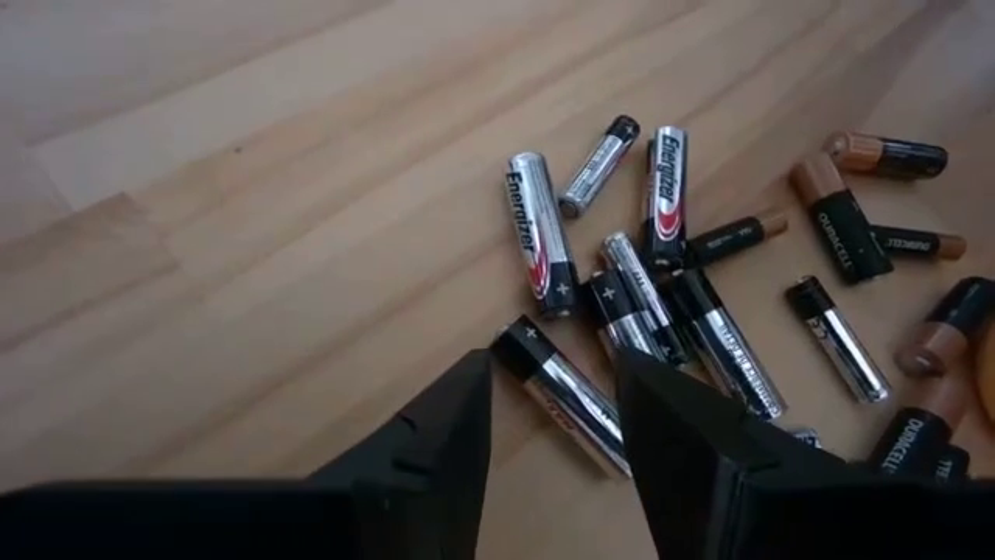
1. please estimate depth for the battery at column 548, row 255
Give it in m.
I'd estimate 0.141 m.
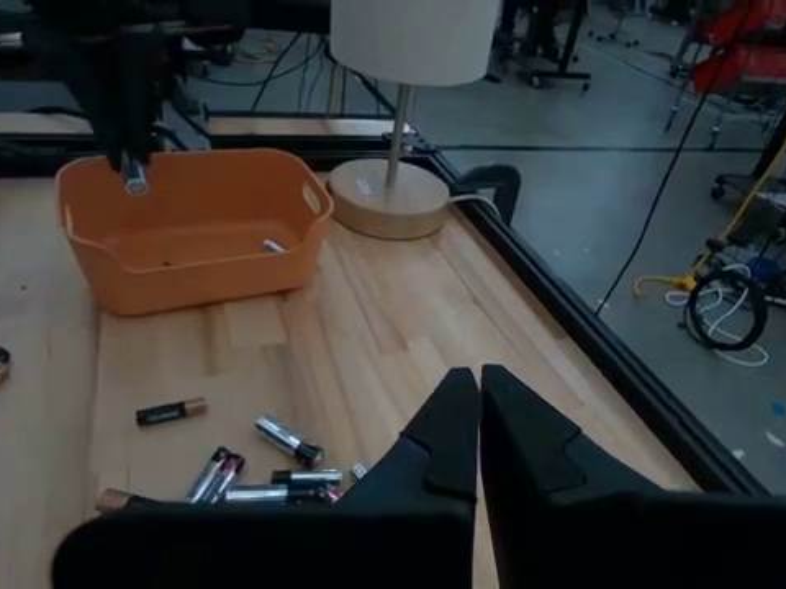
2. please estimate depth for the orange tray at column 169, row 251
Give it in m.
I'd estimate 0.495 m.
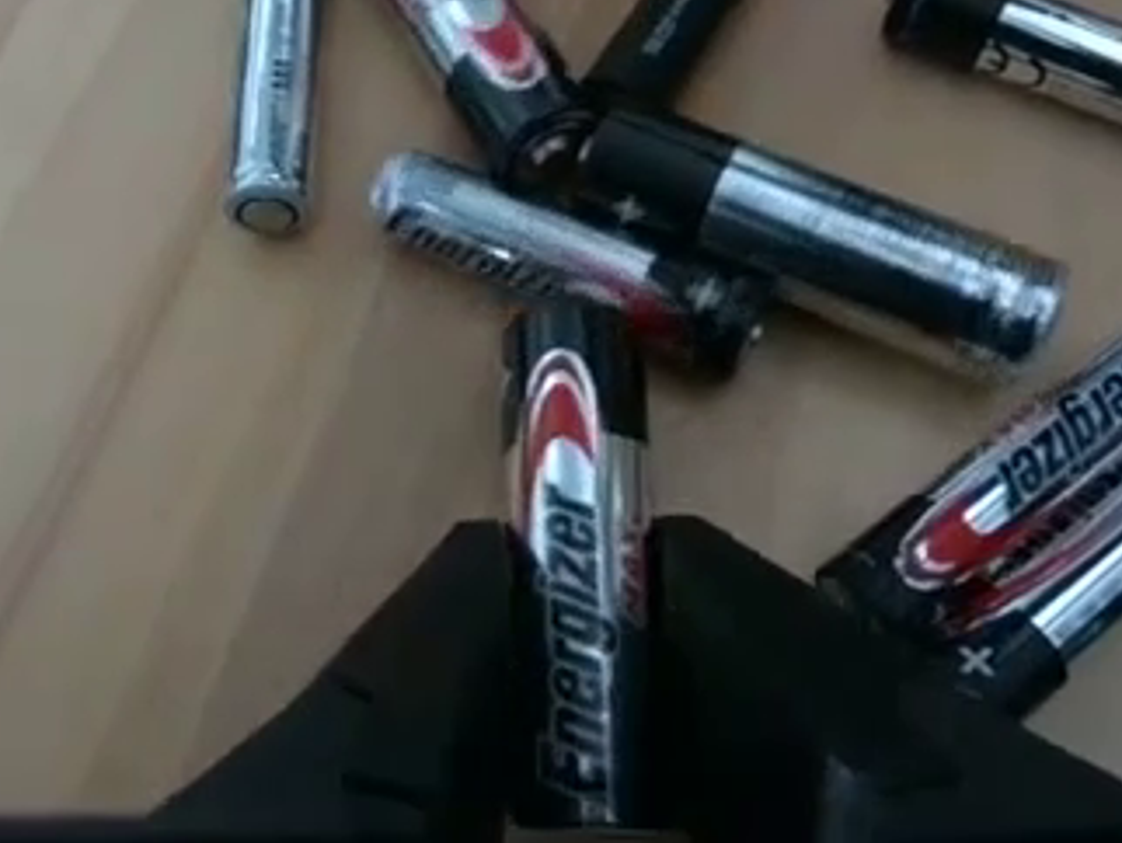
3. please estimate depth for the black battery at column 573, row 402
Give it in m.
I'd estimate 0.100 m.
